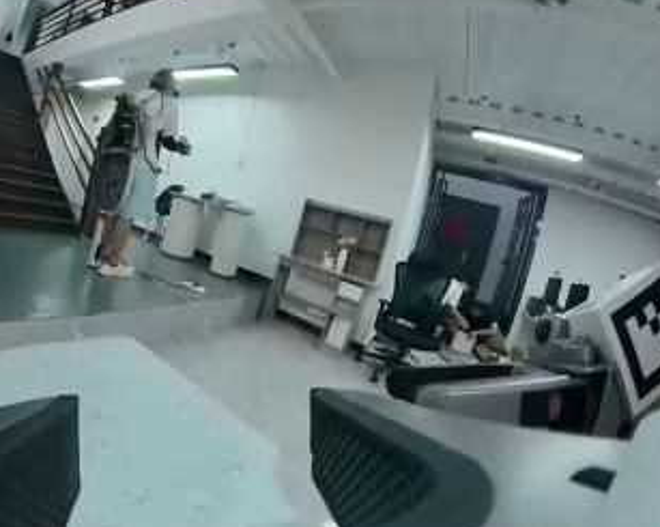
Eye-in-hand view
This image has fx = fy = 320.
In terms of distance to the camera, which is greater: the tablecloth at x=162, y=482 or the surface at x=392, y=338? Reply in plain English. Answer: Of the tablecloth at x=162, y=482 and the surface at x=392, y=338, the one with the larger depth is the surface at x=392, y=338.
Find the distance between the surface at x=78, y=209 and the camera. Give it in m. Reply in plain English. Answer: The surface at x=78, y=209 has a depth from the camera of 2.82 meters.
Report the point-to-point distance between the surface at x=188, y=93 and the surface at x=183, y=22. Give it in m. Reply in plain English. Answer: Going straight from the surface at x=188, y=93 to the surface at x=183, y=22 covers 1.60 meters.
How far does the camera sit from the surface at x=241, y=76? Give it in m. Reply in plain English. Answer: The surface at x=241, y=76 appears at a camera distance of 3.57 meters.
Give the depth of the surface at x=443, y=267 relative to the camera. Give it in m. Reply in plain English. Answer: By my estimate, the surface at x=443, y=267 is 3.13 meters from the camera.
